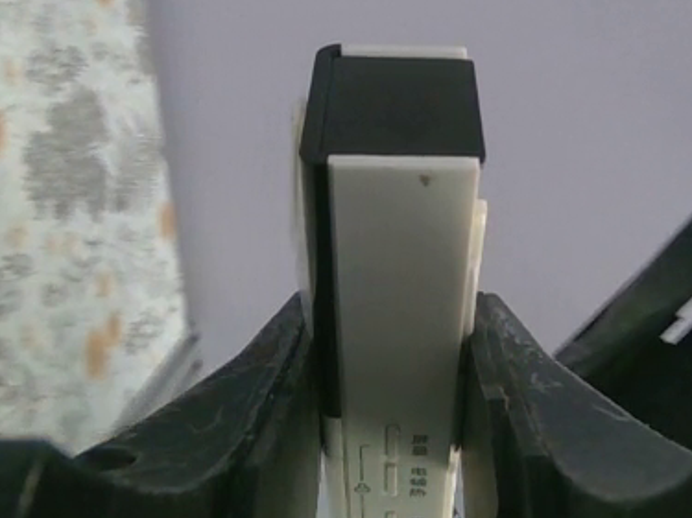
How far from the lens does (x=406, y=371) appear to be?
4.74 inches

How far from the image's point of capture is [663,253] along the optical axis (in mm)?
273

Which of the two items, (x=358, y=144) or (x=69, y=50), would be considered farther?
(x=69, y=50)

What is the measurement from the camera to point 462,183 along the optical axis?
9.7cm

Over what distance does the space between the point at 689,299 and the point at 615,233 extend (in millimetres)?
587

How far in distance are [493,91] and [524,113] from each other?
4.0 cm

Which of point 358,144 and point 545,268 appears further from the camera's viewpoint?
point 545,268

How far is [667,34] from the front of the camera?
0.77 meters

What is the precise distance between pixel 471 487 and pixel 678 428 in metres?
0.18

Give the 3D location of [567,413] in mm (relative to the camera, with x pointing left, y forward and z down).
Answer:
(-24, 86, 17)

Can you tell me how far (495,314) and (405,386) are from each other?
0.71 inches

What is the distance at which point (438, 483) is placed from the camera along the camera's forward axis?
140 millimetres

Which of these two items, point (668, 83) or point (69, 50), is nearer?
point (69, 50)

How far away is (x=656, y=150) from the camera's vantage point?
800 millimetres

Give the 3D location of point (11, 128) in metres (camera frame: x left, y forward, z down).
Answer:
(0.206, 0.506, -0.082)

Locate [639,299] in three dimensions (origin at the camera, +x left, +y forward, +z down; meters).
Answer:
(-0.100, 0.262, 0.014)

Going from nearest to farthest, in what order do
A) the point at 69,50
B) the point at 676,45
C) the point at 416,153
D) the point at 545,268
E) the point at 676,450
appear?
1. the point at 676,450
2. the point at 416,153
3. the point at 69,50
4. the point at 676,45
5. the point at 545,268

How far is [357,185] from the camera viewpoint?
0.323 ft

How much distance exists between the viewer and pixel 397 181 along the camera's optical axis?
0.320 feet

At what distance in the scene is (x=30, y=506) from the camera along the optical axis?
0.115 ft

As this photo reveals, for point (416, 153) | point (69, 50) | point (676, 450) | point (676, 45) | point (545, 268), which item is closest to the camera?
point (676, 450)

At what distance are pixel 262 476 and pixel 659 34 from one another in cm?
81.3

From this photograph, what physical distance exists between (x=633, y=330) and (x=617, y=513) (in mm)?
227
